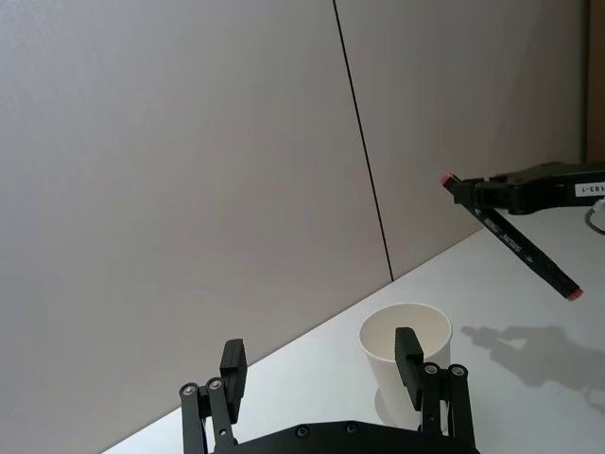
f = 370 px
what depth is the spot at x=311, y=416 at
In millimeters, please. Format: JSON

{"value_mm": 412}

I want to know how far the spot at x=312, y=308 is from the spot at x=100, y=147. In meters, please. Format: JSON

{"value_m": 0.347}

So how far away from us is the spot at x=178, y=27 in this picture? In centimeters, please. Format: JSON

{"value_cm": 39.9}

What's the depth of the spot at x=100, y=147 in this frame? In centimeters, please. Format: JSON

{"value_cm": 38.4}

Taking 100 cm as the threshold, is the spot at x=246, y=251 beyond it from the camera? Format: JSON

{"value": false}

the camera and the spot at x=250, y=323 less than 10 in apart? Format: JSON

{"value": false}

